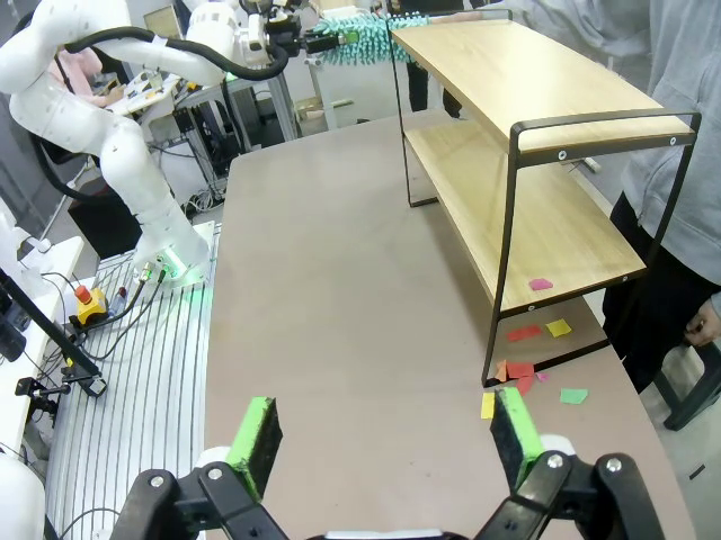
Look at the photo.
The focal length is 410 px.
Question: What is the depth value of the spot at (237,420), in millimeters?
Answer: 534 mm

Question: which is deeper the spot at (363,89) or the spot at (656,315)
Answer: the spot at (363,89)

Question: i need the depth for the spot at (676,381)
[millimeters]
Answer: 1046 mm

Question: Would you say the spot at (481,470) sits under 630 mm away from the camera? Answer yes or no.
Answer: yes

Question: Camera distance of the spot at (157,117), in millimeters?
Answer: 2167 mm

